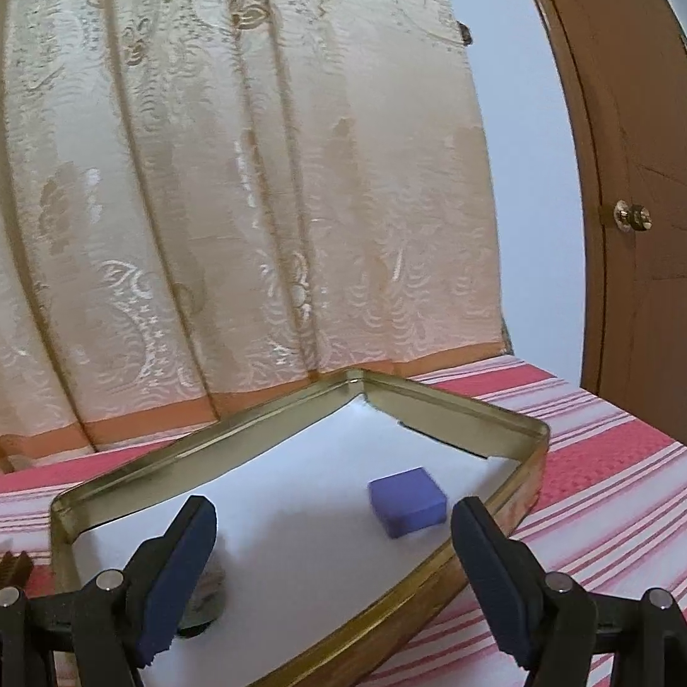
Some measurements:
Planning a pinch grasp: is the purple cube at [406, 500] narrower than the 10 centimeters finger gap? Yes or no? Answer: Yes.
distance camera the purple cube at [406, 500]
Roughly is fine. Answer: About 22 centimeters.
